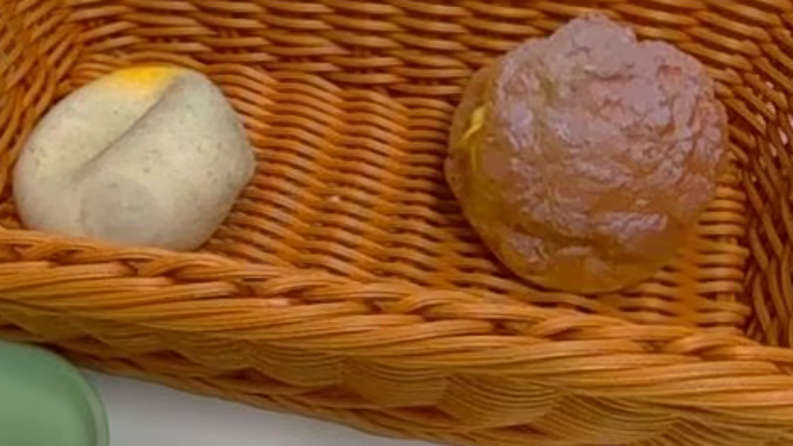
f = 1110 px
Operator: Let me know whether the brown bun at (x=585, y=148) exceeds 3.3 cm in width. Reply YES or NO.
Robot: YES.
